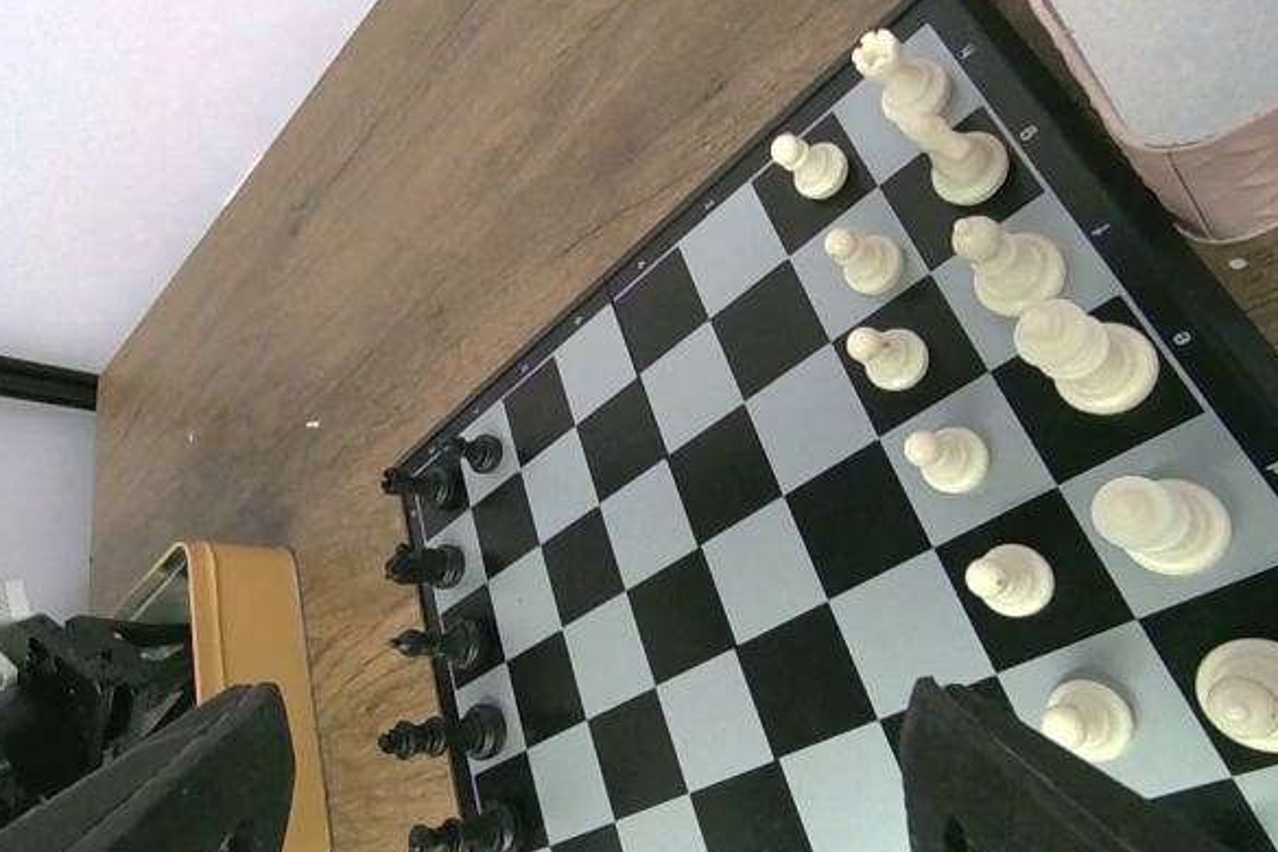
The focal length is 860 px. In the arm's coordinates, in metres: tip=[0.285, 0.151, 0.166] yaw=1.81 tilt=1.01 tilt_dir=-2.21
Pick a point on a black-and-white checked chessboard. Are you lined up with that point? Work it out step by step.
Black-and-white checked chessboard: at (713, 582)
Spot straight below the gripper: (1032, 705)
Gap right in the picture: about -0.085 m
Gap up in the picture: about 0.032 m
Picture right, in the arm's axes = (cos(yaw), sin(yaw)) = (cos(1.81), sin(1.81)) = (-0.237, 0.972)
Picture up, in the arm's axes = (-sin(yaw), cos(yaw)) = (-0.972, -0.237)
Move = gap right * picture right + gap up * picture up = -0.085 * (-0.237, 0.972) + 0.032 * (-0.972, -0.237) = (-0.011, -0.090) m
Goal = tip + move = (0.285, 0.151) + (-0.011, -0.090) = (0.274, 0.061) m
Distance to move = sqrt((-0.011)^2 + (-0.090)^2) = 0.091 m
Lined up (within 0.02 m)? 0.091 >= 0.02, so no
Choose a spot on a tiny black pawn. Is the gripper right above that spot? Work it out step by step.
Tiny black pawn: at (438, 566)
Spot straight below the gripper: (1032, 705)
Gap right in the picture: about -0.206 m
Gap up in the picture: about 0.045 m
Picture right, in the arm's axes = (cos(yaw), sin(yaw)) = (cos(1.81), sin(1.81)) = (-0.237, 0.972)
Picture up, in the arm's axes = (-sin(yaw), cos(yaw)) = (-0.972, -0.237)
Move = gap right * picture right + gap up * picture up = -0.206 * (-0.237, 0.972) + 0.045 * (-0.972, -0.237) = (0.005, -0.211) m
Goal = tip + move = (0.285, 0.151) + (0.005, -0.211) = (0.290, -0.060) m
Distance to move = sqrt(0.005^2 + (-0.211)^2) = 0.211 m
Lined up (within 0.02 m)? 0.211 >= 0.02, so no
